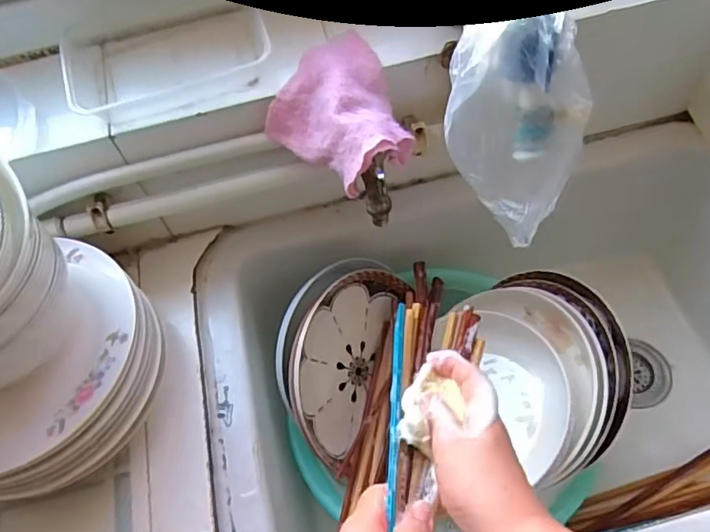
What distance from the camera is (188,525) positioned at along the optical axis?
44.7cm

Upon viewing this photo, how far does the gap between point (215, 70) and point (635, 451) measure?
63.9cm

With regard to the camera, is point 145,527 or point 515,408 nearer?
point 145,527

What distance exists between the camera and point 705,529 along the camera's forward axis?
0.426m

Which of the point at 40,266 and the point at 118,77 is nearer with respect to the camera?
the point at 40,266

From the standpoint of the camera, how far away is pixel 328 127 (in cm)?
46.4

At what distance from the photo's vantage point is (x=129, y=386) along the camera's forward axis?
17.38 inches

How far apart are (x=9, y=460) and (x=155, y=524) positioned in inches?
4.69

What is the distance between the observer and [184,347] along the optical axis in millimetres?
527

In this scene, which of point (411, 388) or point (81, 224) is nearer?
point (411, 388)

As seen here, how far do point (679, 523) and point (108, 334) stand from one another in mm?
463

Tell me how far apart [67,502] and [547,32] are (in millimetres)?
501

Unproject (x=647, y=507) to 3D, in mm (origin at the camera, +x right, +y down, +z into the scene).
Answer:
(293, 243, 574)

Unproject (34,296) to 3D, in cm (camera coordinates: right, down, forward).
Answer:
(-21.6, 2.0, 38.6)

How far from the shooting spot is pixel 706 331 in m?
0.684

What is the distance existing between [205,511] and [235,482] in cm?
3.1

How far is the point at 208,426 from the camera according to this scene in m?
0.490

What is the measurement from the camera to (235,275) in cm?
57.8

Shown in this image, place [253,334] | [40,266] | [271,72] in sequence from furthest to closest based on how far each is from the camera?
1. [253,334]
2. [271,72]
3. [40,266]

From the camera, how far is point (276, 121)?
1.611ft

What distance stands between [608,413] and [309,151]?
1.119 ft

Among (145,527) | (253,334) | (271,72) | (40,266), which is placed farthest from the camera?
(253,334)

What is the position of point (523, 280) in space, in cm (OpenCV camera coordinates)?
(17.8, 1.5, 60.5)
